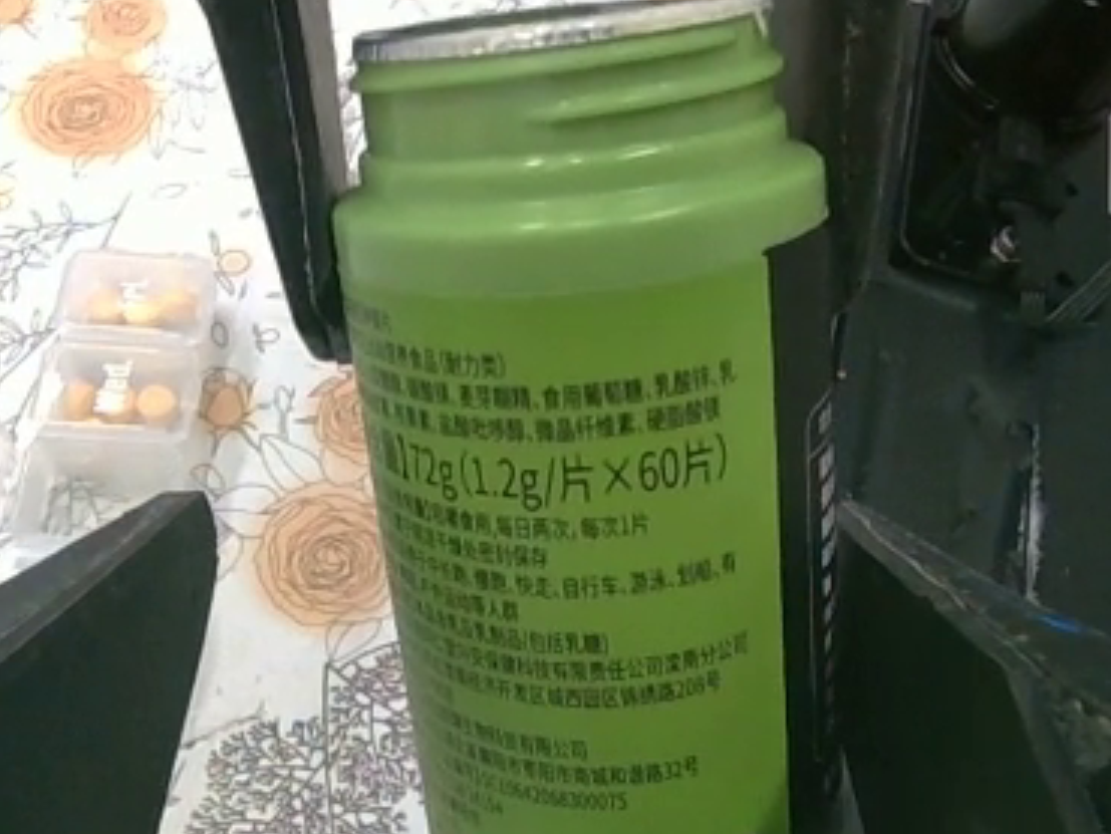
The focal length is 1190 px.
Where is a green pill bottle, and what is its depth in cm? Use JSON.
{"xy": [582, 239], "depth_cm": 9.7}
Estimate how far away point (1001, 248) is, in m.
0.381
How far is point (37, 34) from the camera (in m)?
0.386
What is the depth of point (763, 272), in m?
0.102
